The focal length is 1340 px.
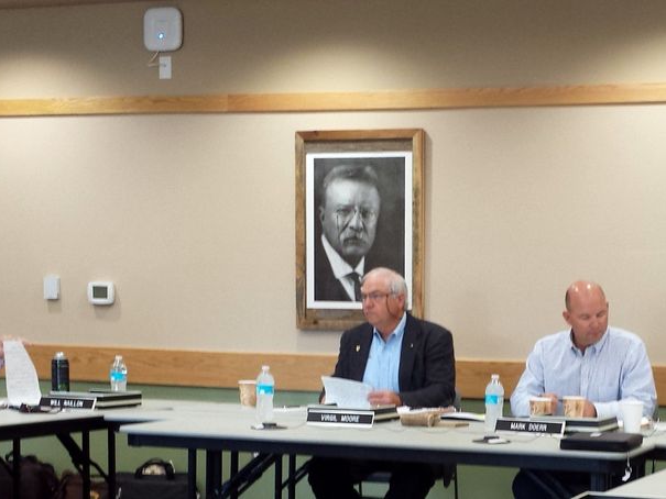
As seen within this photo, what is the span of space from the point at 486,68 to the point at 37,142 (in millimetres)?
2439

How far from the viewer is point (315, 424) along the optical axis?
16.3 feet

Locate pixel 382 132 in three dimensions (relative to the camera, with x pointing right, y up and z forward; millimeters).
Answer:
(241, 572, 6549)

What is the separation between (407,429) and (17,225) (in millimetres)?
3170

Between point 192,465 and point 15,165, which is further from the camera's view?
point 15,165

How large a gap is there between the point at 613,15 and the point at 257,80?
5.84 ft

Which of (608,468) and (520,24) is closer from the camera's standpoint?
(608,468)

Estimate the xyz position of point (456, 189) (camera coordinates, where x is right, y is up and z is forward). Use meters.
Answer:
(0.60, 0.29, 6.50)

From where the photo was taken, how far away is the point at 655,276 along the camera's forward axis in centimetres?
622

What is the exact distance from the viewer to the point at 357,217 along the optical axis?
661cm

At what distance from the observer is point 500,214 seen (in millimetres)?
6443

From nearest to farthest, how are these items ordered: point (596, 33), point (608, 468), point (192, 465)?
point (608, 468)
point (192, 465)
point (596, 33)

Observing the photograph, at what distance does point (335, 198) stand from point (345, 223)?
0.13 metres

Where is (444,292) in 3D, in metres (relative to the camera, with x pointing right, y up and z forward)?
(0.54, -0.21, 6.51)

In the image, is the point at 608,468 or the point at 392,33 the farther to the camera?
the point at 392,33

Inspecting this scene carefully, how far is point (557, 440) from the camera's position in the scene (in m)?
4.52

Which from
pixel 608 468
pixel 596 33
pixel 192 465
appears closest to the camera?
pixel 608 468

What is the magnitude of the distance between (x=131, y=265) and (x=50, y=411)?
1.73 metres

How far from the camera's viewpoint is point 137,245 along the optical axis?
700 centimetres

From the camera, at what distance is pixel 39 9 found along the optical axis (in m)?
7.17

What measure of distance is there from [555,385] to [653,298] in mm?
943

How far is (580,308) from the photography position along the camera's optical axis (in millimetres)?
5433

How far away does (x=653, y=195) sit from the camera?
6.24m
